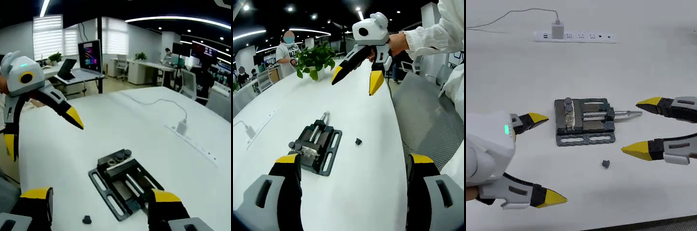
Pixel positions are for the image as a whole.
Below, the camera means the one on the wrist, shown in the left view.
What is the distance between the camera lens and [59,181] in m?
0.263

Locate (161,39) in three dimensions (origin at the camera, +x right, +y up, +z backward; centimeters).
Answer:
(262.2, 411.6, -578.1)

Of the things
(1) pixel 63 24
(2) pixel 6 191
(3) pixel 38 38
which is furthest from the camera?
(3) pixel 38 38

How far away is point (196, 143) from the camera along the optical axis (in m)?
0.449

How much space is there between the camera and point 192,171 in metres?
0.323

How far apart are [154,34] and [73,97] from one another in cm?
552.1

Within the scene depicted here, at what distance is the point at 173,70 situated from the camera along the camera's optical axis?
11.541 ft

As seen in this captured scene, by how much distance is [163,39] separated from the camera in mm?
4876

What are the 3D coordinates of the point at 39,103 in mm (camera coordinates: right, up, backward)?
(-640, 120, -950)

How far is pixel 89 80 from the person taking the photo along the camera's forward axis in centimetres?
76.9

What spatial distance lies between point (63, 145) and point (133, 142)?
234 millimetres

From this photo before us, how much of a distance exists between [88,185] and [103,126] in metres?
0.260

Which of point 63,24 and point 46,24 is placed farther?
point 46,24

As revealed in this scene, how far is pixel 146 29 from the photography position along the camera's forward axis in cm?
502.7

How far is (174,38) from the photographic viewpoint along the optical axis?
177.35 inches

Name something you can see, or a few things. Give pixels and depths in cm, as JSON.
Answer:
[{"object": "stopper", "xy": [87, 219], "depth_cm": 18.2}, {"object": "vise", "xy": [126, 183], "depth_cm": 25.9}]

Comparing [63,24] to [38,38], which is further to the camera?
[38,38]

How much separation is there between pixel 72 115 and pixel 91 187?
176mm
